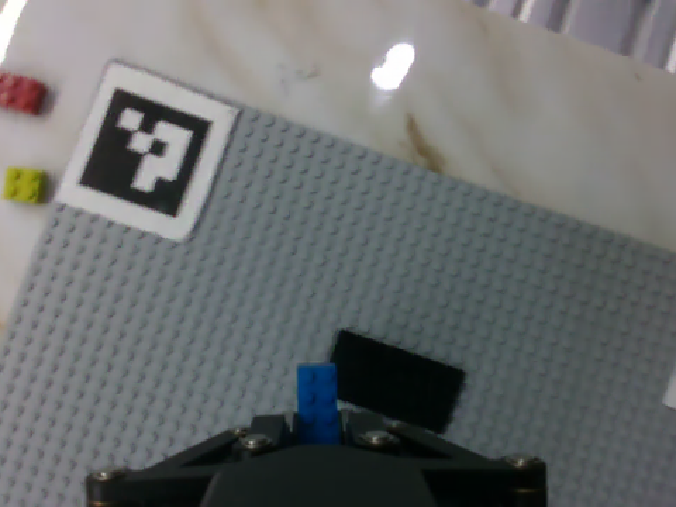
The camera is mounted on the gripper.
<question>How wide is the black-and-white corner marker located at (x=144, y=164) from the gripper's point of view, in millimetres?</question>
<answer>66 millimeters</answer>
